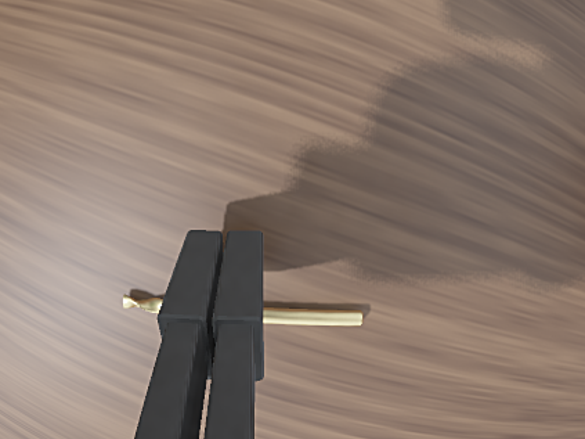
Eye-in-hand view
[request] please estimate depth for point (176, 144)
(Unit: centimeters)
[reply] 10.2 cm
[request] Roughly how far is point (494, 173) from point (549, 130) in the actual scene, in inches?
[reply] 1.1 in
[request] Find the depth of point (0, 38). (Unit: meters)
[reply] 0.093 m
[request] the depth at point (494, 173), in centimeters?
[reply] 10.5 cm
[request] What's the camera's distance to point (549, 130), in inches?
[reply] 4.0 in
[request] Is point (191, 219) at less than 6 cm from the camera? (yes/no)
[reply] no
